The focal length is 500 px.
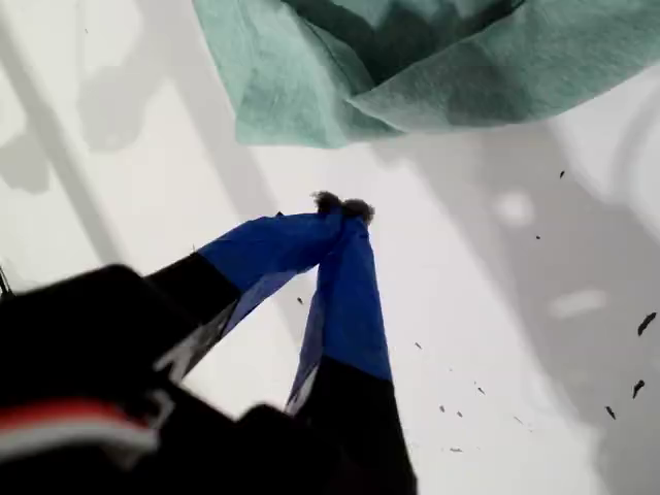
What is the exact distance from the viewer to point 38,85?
35.0 centimetres
